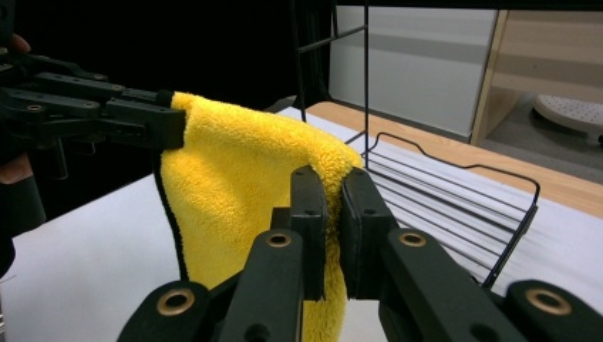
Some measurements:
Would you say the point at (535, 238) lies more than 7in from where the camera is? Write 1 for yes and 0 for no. 1
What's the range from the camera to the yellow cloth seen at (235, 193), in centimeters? 16.5cm
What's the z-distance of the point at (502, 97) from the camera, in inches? 59.2in
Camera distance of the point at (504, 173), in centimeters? 42.5cm
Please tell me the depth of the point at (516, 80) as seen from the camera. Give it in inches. 48.6in
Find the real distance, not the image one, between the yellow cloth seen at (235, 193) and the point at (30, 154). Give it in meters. 0.115m
